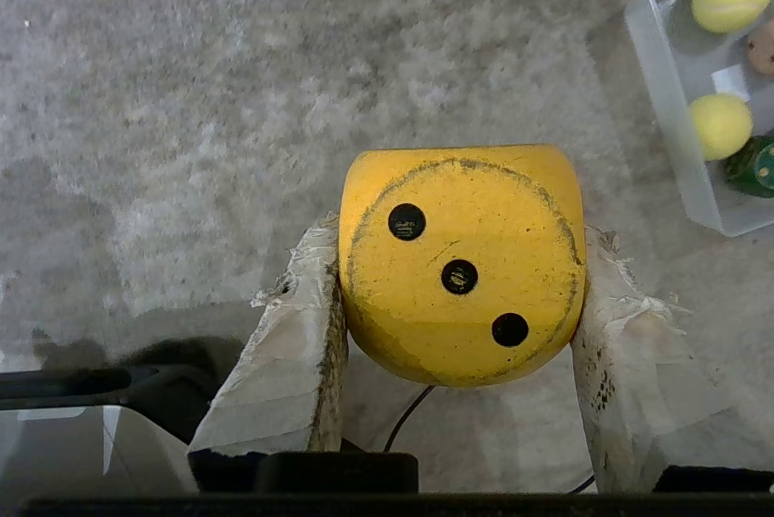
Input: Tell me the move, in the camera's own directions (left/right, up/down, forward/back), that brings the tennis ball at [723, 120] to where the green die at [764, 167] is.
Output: right: 4.9 cm, down: 4.2 cm, forward: 1.2 cm
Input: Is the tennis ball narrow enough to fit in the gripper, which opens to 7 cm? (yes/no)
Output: yes
